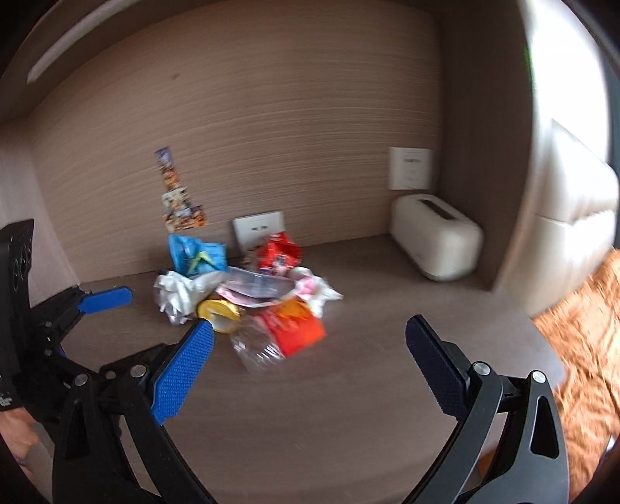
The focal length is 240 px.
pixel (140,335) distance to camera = 29.6 centimeters.
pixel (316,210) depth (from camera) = 43.5 centimeters.
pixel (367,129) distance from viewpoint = 36.3 centimeters.
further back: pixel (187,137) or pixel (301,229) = Pixel (301,229).
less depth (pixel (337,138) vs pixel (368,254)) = Pixel (337,138).
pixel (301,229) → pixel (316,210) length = 4.6 centimeters.
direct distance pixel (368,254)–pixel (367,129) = 22.7 centimeters.
